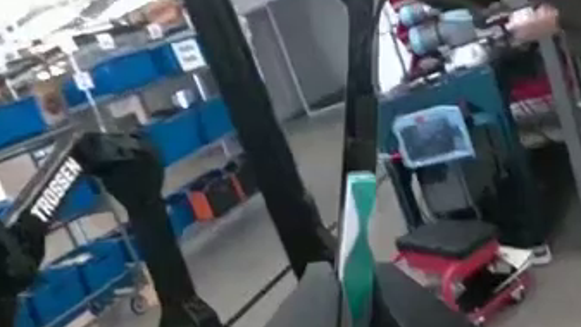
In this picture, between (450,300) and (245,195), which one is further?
(245,195)

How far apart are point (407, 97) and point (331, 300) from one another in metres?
2.288

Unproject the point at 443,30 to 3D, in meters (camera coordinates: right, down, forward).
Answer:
(0.610, -0.528, 2.240)

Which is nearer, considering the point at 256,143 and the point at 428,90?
the point at 256,143

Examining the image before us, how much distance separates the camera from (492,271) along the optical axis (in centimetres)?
222.0

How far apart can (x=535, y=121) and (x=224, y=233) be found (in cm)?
260.1

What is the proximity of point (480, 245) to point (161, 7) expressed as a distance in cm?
294.1

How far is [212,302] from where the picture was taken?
3395mm

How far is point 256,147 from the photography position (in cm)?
54.2

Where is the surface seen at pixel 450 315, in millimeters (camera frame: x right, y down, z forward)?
(23, 22, 78)

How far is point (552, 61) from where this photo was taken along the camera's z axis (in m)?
2.274

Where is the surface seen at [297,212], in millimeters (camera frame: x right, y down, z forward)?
(7, 49, 549)

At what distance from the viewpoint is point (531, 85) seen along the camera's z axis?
332.7 cm

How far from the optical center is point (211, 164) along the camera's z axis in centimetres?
446.5

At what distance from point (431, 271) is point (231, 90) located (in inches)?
73.12

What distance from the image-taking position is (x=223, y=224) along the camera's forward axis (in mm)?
4713

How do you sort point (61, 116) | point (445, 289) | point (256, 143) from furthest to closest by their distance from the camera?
point (61, 116) → point (445, 289) → point (256, 143)

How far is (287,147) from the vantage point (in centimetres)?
54.2

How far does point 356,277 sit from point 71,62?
3.789 m

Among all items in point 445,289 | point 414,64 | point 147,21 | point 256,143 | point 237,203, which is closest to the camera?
point 256,143

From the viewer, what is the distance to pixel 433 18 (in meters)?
2.242

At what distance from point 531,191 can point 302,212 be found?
215.9 centimetres

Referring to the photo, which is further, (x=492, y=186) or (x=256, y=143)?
(x=492, y=186)
